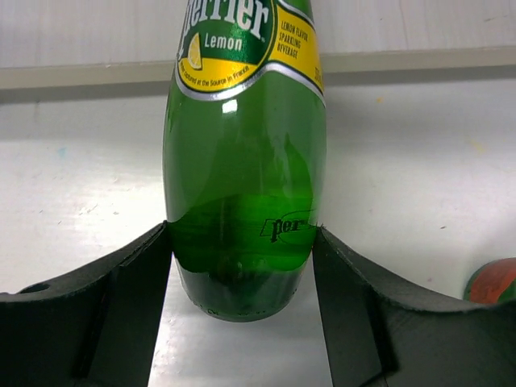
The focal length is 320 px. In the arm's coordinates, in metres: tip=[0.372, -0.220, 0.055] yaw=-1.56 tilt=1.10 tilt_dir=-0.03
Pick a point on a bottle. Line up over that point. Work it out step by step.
Bottle: at (244, 140)
Going straight down, the gripper lands at: (244, 233)
Error right in the image ≈ -0.003 m
Error up in the image ≈ 0.025 m
Image right, in the arm's axes = (cos(yaw), sin(yaw)) = (cos(-1.56), sin(-1.56)) = (0.011, -1.000)
Image up, in the arm's axes = (-sin(yaw), cos(yaw)) = (1.000, 0.011)
Move = error right × image right + error up × image up = -0.003 × (0.011, -1.000) + 0.025 × (1.000, 0.011) = (0.025, 0.003) m
Goal = tip + move = (0.372, -0.220) + (0.025, 0.003) = (0.397, -0.217) m
Distance to move = √(0.025² + 0.003²) = 0.025 m
Lined up before the move (within 0.02 m)? 0.025 ≥ 0.02, so no
